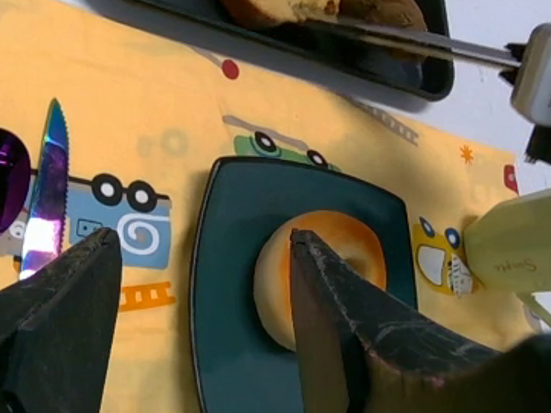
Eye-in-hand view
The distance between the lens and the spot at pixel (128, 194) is 332mm.
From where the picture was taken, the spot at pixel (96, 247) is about 126mm away.
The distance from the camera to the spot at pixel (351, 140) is 460mm.
